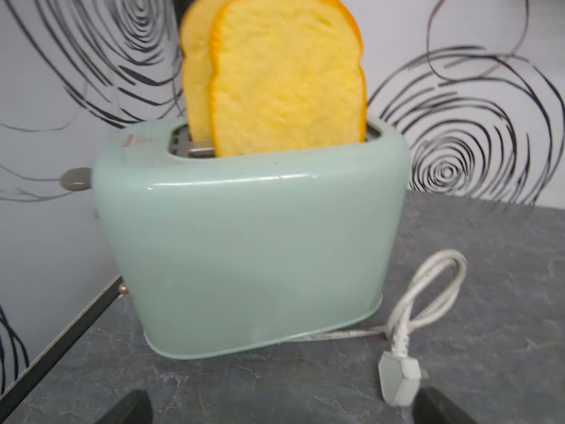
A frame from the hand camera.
is the mint toaster left of the jaws yes
vertical distance from gripper axis to the mint toaster (tool frame)? up by 0.4 cm
How far in front of the tool tip does the mint toaster sit along the gripper's pointing direction, ignoring sideways offset? 9.8 cm
